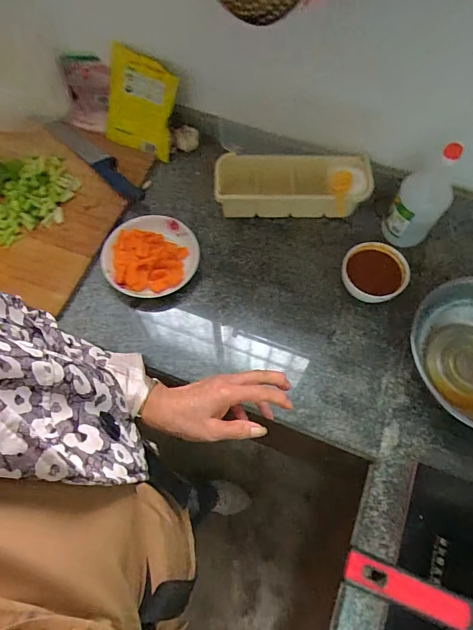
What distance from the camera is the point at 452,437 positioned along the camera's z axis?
24.80 inches

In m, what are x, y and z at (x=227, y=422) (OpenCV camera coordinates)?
(-0.010, 0.122, 0.448)

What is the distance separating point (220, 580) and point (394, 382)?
92.6cm

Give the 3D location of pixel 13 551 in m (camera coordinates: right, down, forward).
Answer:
(-0.117, 0.124, 0.208)

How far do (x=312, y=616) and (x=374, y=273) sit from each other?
1.013 m

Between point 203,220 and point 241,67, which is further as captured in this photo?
point 203,220

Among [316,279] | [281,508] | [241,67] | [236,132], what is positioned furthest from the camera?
[281,508]

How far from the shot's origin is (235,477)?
1.281 meters

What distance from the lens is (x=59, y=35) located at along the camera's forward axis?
0.736m

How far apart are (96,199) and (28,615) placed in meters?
0.696

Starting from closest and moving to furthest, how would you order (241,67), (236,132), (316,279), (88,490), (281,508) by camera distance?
1. (88,490)
2. (241,67)
3. (316,279)
4. (236,132)
5. (281,508)

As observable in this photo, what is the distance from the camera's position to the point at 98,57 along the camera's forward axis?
74.9 cm

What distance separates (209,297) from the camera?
72.2 centimetres

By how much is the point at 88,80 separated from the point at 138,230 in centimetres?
33.9

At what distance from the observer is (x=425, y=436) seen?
0.637m

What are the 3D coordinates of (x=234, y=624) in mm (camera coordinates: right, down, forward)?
(-7, 906, 1156)

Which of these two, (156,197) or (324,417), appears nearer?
(324,417)

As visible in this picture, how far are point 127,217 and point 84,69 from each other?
1.026 ft

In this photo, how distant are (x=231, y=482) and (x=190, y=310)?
2.534ft

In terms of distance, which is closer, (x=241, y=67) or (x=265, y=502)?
(x=241, y=67)

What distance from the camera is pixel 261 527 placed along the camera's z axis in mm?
1235

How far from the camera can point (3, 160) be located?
77.8 cm

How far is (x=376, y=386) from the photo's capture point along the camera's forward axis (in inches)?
26.42
